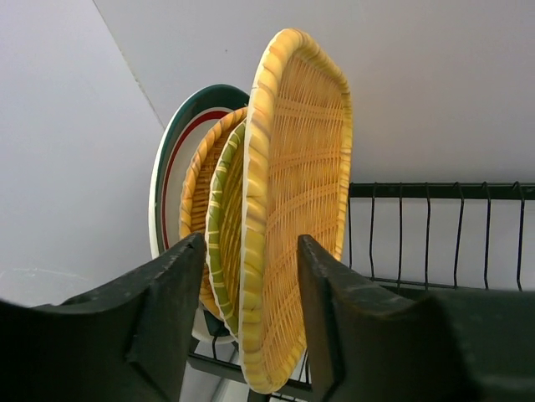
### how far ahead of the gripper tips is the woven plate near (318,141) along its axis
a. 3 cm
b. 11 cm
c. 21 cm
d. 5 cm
b

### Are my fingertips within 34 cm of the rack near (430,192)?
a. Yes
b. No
a

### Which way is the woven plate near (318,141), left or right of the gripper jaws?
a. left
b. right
b

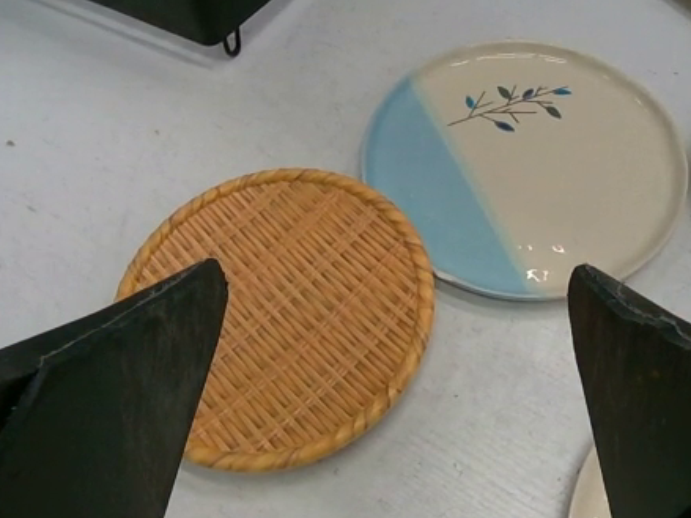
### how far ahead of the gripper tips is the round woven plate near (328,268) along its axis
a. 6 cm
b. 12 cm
b

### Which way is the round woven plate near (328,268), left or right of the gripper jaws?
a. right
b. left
b

